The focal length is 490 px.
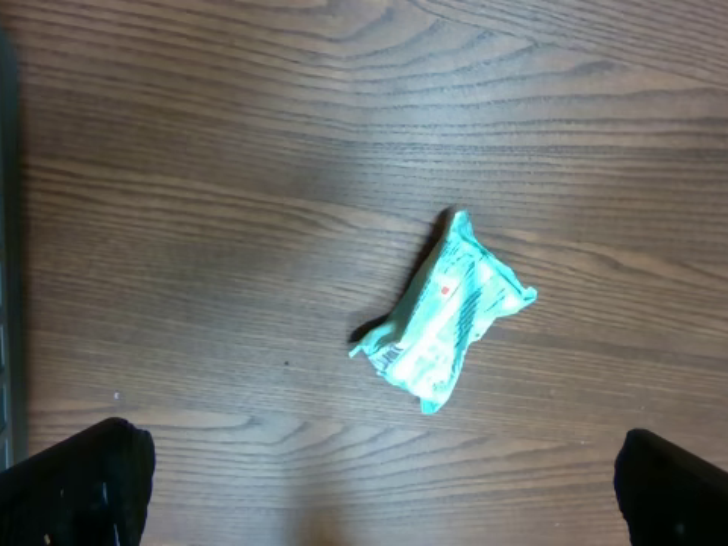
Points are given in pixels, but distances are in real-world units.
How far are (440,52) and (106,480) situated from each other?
288 millimetres

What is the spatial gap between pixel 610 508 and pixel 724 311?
19.4 cm

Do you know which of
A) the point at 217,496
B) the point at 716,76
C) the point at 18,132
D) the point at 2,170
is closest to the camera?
the point at 2,170

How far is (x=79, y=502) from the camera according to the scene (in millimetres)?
80

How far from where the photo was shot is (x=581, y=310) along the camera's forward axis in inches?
14.16

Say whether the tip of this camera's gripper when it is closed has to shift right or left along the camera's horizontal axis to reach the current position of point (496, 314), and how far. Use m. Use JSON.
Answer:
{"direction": "right", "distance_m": 0.082}

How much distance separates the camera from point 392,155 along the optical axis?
31.4 cm

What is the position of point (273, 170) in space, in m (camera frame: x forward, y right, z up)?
(0.310, -0.056, 0.064)

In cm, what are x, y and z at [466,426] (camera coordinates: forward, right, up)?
(38.0, 8.0, -12.0)

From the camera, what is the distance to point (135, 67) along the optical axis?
0.287 m

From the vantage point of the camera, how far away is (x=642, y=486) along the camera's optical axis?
85mm

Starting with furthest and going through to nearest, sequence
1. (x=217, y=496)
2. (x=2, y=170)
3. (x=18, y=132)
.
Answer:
(x=217, y=496) > (x=18, y=132) > (x=2, y=170)

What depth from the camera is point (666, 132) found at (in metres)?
0.326

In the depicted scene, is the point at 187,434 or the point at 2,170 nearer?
the point at 2,170

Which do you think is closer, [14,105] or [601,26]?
[14,105]

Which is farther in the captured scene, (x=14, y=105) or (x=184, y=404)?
(x=184, y=404)

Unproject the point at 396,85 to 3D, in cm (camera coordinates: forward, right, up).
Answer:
(30.2, 2.0, 11.5)

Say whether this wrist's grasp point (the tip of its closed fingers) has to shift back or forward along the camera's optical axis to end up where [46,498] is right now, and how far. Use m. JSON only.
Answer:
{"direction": "back", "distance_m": 0.024}

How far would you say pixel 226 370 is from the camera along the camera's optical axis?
34.7cm

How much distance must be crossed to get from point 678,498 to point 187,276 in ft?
0.988

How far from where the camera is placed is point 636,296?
14.20 inches

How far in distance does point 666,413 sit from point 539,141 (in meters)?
0.255

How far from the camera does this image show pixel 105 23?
0.279 metres

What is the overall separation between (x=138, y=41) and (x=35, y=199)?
114 millimetres

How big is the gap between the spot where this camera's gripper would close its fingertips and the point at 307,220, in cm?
24.0

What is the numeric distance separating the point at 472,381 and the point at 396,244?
12.2 centimetres

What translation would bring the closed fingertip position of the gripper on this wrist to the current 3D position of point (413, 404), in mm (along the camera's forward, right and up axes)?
(274, 35, -65)
